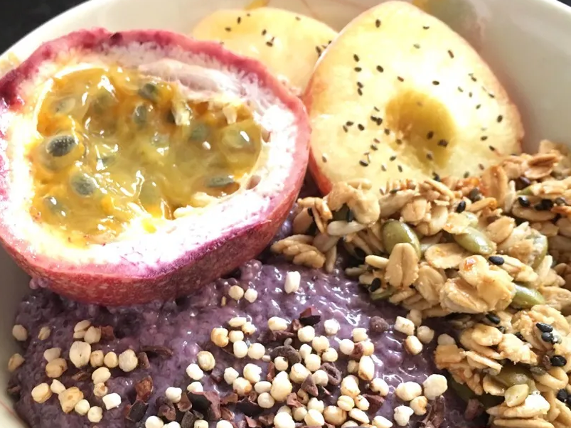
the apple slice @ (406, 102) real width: 4.8 centimetres
